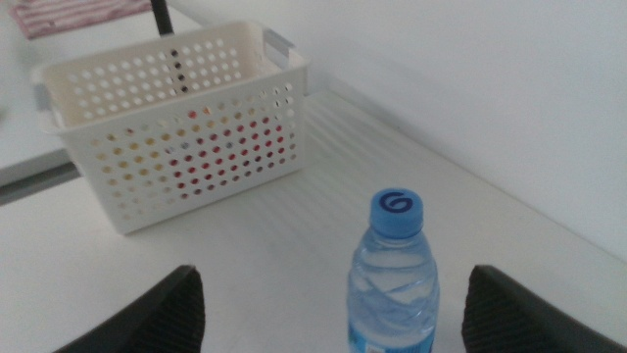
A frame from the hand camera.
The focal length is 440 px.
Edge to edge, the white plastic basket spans 235 mm.
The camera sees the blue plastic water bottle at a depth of 281 mm.
